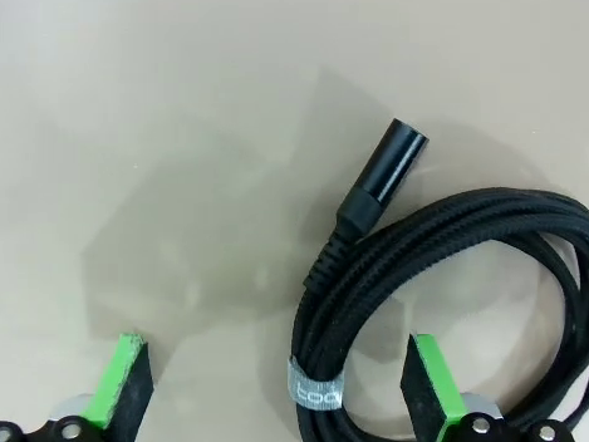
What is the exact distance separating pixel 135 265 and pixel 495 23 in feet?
0.453

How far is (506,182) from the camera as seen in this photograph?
14.3 cm

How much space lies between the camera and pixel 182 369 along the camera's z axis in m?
0.144

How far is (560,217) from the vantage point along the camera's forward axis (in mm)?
127

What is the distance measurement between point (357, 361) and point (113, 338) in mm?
83

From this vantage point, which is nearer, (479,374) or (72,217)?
(72,217)

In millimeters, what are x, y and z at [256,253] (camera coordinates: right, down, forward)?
(-11, 10, 137)

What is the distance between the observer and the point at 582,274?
0.490 ft

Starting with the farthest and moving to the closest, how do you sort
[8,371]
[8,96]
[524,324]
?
[524,324] > [8,371] > [8,96]

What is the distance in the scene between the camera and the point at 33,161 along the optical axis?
0.393 ft

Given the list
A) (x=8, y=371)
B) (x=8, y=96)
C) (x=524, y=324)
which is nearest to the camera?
(x=8, y=96)

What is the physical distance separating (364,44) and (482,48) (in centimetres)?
4.0

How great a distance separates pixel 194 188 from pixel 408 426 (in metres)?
0.123

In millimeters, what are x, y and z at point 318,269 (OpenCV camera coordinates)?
(7, 14, 131)

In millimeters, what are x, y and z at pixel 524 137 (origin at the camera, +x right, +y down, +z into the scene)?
(78, -29, 139)

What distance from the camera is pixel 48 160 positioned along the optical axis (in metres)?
0.120

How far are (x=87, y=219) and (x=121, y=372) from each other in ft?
0.154

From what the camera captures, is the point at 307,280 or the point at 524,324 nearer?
the point at 307,280

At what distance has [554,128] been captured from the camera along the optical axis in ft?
0.460

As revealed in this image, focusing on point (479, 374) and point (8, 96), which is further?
point (479, 374)

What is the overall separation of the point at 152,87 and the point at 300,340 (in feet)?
0.285

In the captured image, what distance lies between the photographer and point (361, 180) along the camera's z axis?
0.122 meters

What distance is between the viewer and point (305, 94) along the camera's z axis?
127 millimetres
